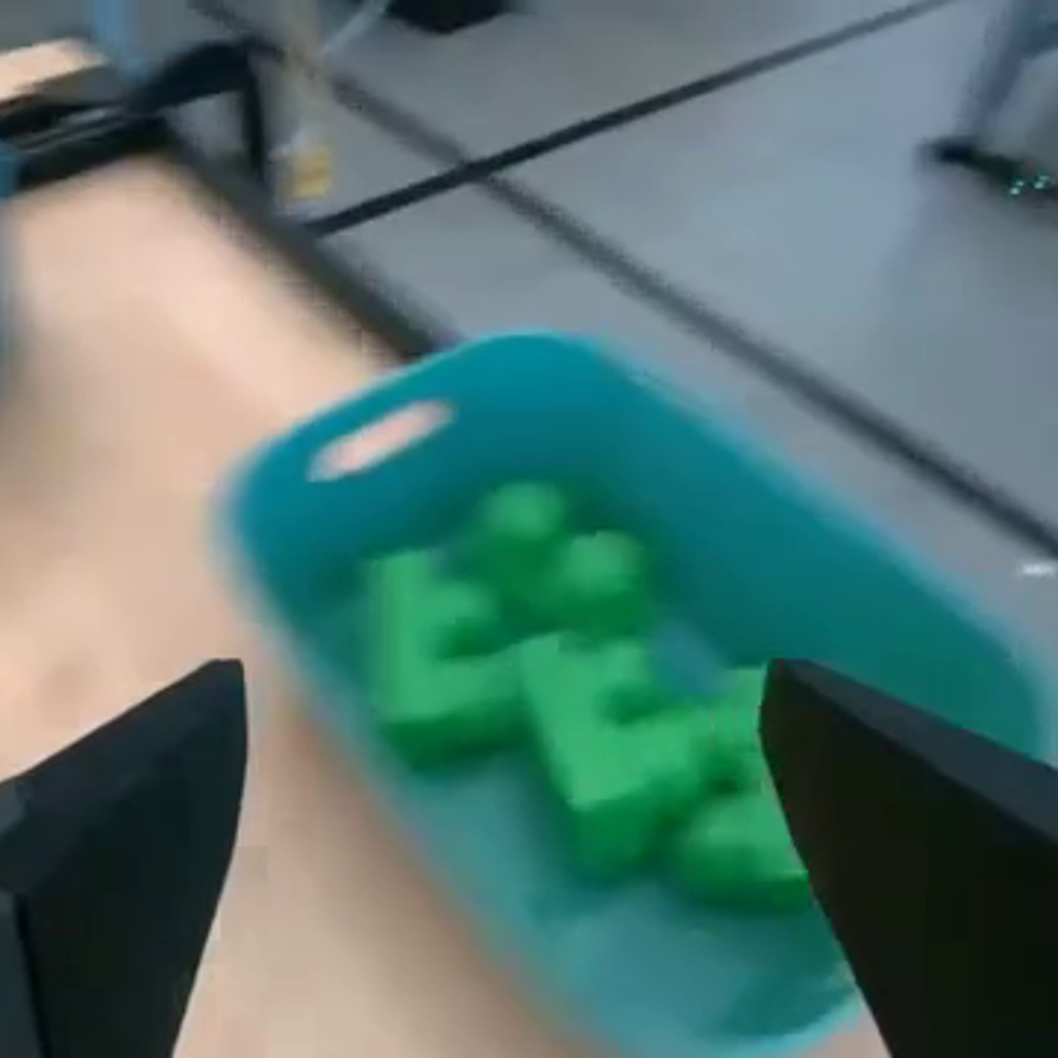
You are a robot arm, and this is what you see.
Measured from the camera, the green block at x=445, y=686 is 27 centimetres away.
